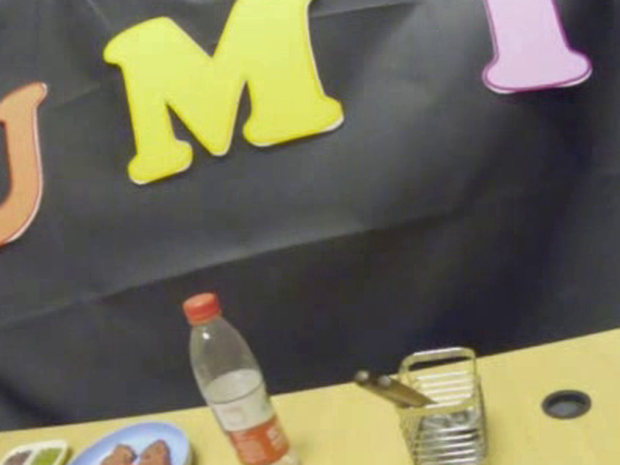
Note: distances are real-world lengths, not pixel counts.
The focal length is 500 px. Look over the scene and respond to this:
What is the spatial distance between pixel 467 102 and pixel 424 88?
6.8 centimetres

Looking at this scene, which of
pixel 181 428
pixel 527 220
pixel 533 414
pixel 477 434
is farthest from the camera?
pixel 527 220

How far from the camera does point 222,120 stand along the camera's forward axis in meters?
0.768

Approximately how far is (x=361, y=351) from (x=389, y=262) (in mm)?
171

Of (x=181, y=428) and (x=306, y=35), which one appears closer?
(x=181, y=428)

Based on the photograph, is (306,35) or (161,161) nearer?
(306,35)

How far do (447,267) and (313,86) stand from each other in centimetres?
38.0

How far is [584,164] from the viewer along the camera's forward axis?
2.215ft

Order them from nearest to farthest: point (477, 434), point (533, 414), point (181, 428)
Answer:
1. point (477, 434)
2. point (533, 414)
3. point (181, 428)

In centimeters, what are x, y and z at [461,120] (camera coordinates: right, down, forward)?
(20.7, -19.2, 69.9)

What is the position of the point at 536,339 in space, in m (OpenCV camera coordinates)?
(0.364, 0.196, 0.738)

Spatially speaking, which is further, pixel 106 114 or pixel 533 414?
pixel 106 114

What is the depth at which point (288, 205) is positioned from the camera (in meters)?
0.763

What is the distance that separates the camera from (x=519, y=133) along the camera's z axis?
686 millimetres

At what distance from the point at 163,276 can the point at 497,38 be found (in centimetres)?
65.9

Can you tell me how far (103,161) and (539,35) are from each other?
717mm

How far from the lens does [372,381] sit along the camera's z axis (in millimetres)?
379

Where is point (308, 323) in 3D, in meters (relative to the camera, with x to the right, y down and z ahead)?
(-0.005, 0.162, 0.782)

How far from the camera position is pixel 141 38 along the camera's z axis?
2.508 ft

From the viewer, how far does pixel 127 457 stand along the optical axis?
57.9 cm

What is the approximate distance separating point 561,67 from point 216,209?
569 millimetres

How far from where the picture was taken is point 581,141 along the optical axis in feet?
2.196

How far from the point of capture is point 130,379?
0.850 meters
